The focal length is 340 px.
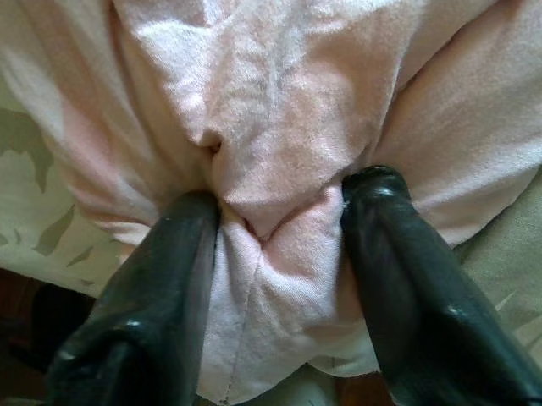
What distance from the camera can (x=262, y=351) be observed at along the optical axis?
0.308 ft

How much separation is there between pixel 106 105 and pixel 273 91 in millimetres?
40

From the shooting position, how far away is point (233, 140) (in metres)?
0.08

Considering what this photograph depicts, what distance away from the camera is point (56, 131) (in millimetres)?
84

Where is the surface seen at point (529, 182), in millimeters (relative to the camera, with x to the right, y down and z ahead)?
(69, -5, 88)

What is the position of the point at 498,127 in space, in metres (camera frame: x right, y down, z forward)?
(0.056, -0.018, 0.081)

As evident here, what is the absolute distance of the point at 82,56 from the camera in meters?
0.07

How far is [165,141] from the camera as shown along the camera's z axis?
0.281 ft

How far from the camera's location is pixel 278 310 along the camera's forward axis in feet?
0.29

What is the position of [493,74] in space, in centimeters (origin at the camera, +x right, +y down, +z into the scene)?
(5.1, -2.8, 7.5)

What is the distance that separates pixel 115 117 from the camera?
82 millimetres

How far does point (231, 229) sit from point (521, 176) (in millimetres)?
75

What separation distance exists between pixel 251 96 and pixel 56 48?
44 millimetres

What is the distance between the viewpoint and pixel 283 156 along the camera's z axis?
82 mm

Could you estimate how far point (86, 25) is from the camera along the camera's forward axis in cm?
6.8

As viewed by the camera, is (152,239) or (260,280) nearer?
(152,239)

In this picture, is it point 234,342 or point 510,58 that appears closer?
point 510,58

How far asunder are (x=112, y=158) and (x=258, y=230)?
4.3 centimetres

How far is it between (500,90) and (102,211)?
0.10 metres

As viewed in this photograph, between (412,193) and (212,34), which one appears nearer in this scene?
(212,34)

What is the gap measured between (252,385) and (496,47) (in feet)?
0.36
